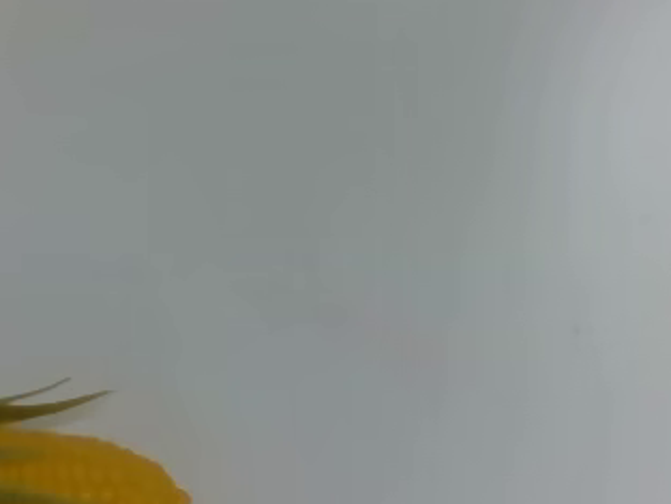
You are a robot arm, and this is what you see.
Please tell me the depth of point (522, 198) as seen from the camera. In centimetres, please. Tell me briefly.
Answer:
Maybe 42.3 cm.
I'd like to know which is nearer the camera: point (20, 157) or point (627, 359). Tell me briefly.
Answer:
Going with point (627, 359).
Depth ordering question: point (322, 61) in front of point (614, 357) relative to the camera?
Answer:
no
